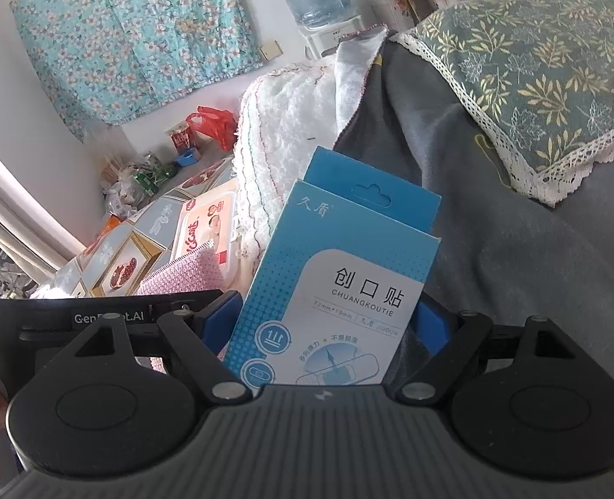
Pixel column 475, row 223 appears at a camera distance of 0.178 m.
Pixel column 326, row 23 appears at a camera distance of 1.094 m.
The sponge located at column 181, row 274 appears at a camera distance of 0.237 m.
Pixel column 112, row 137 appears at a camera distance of 1.570 m.
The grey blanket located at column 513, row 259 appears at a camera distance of 0.157 m.
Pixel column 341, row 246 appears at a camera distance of 0.117 m.
